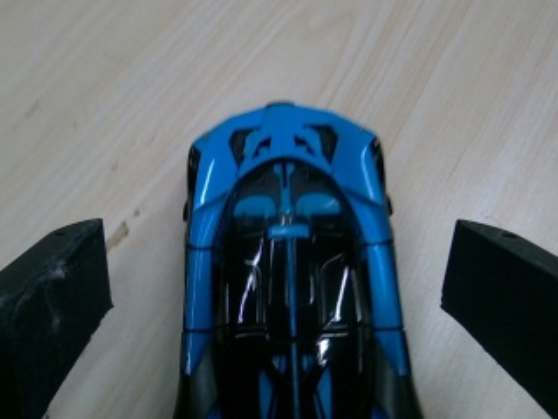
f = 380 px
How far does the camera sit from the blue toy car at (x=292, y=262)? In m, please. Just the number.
0.104
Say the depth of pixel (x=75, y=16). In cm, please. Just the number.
20.0
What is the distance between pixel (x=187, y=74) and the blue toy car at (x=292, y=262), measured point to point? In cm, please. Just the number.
12.0
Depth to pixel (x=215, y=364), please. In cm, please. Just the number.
9.9
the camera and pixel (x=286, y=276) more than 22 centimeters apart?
No.
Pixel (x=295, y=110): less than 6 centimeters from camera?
No.
